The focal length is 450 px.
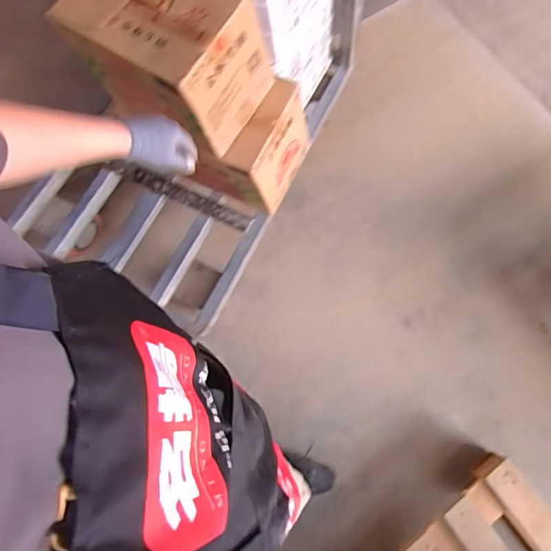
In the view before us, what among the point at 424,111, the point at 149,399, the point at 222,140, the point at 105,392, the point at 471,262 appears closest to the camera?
the point at 105,392

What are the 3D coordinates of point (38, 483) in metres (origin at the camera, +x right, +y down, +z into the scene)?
(-0.116, 0.102, 0.256)

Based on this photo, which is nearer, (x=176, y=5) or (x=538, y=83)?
(x=176, y=5)

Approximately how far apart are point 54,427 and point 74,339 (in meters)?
0.047

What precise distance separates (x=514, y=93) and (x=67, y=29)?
140.3cm

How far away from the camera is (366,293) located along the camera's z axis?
1.386 meters

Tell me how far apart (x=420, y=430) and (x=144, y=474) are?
1126mm

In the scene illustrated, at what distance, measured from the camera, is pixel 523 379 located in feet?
4.090

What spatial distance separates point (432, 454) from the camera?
1.248m

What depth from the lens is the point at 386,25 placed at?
1.552m

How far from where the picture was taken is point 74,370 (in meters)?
0.276

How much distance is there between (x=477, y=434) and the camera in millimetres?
1239

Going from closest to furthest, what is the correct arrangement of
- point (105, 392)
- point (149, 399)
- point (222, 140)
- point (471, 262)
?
point (105, 392) → point (149, 399) → point (222, 140) → point (471, 262)

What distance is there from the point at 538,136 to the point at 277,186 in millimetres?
940

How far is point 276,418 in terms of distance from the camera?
1.314 metres

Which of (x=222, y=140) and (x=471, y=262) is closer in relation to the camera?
(x=222, y=140)

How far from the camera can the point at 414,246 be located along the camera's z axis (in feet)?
4.570

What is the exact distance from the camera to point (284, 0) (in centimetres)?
91.3

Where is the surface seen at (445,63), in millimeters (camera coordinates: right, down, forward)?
(621, -773, 1512)

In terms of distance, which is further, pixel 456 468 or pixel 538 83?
pixel 538 83

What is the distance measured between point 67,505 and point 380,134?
1.433 meters

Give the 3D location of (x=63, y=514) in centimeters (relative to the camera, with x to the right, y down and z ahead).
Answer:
(-10.4, 11.9, 25.9)

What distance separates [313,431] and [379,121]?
1.013m
